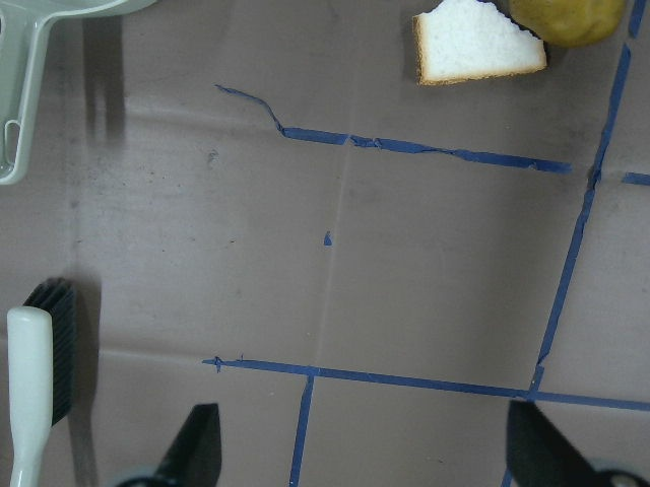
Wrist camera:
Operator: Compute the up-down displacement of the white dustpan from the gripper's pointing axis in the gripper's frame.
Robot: 20.3 centimetres up
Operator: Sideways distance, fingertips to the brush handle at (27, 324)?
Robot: 27.4 centimetres to the left
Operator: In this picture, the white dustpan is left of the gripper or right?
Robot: left
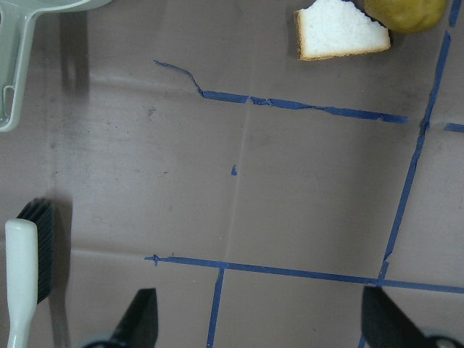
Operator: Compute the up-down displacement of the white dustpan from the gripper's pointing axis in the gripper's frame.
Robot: 20.3 centimetres up
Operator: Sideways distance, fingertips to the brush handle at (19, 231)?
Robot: 27.4 centimetres to the left
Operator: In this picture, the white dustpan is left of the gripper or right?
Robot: left
